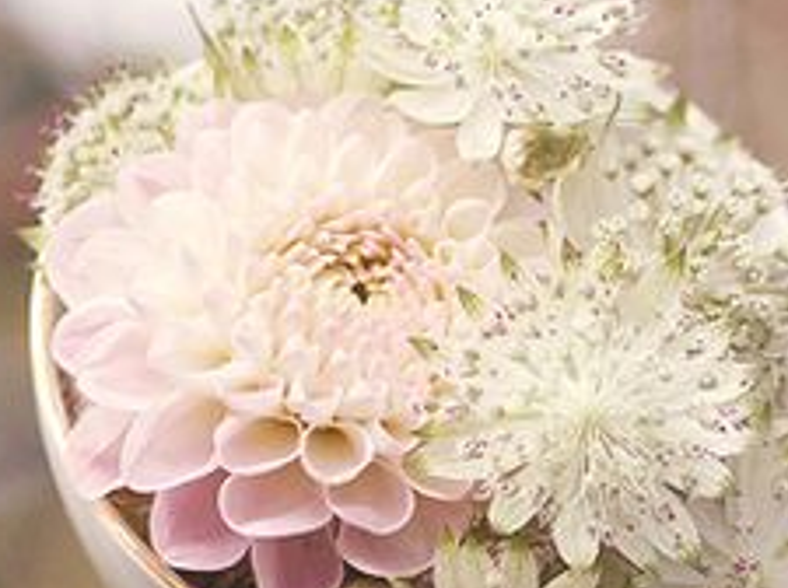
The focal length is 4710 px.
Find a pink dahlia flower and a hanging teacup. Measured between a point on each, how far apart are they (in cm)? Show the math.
Pink dahlia flower: pixel (274, 334), depth: about 44.1 cm
Hanging teacup: pixel (457, 393), depth: about 43.7 cm
Offset across the image: about 1.8 cm
Depth offset = 44.1 - 43.7 = 0.4 cm
Distance = sqrt(offset across the image^2 + depth offset^2) = sqrt(1.8^2 + 0.4^2) = 1.8 cm
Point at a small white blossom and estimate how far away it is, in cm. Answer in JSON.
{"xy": [450, 33], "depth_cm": 44.3}
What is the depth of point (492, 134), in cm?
44.1
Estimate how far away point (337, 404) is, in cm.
44.0
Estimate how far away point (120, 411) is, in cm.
44.9
